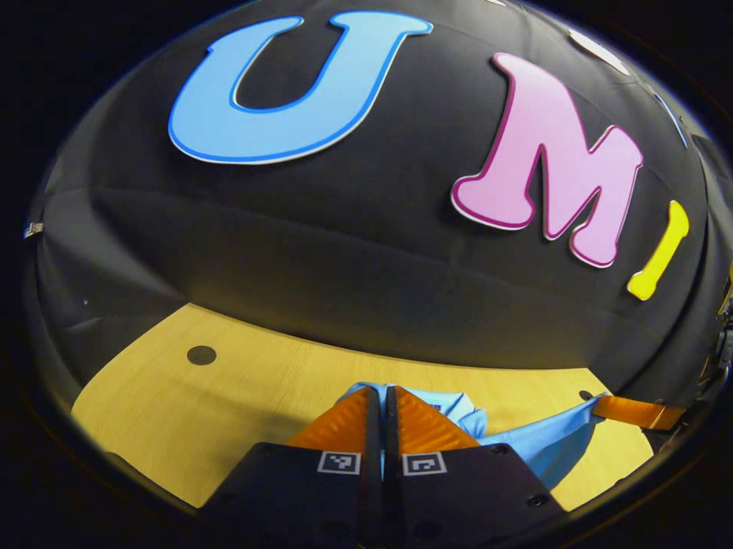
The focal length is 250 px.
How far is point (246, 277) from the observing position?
346 mm

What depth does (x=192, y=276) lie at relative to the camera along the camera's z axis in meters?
0.362

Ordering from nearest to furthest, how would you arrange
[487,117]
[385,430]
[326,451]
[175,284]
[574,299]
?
[326,451] → [385,430] → [487,117] → [574,299] → [175,284]

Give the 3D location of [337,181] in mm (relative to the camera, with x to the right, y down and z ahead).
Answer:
(-33, -117, 251)

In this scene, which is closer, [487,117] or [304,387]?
[487,117]

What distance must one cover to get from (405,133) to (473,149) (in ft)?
0.254

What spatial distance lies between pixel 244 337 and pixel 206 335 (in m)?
0.080

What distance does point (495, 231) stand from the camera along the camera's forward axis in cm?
26.5

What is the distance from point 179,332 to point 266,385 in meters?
0.223

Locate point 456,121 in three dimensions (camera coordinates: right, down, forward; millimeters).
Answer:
(94, -191, 204)

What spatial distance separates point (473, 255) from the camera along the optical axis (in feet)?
0.939

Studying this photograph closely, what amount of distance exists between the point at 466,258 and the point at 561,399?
1.432 feet

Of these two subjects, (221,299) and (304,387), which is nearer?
(304,387)

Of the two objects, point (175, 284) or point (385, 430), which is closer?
point (385, 430)

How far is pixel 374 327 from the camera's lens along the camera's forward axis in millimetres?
386

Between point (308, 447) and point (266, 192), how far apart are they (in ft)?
0.930

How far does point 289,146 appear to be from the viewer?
0.728 ft

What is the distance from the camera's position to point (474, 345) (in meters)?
0.391

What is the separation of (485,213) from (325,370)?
359mm

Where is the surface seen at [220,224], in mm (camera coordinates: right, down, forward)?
(-204, -79, 290)

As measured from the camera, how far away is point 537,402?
0.329 m

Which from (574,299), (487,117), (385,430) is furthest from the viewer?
(574,299)

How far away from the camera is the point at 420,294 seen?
13.07 inches
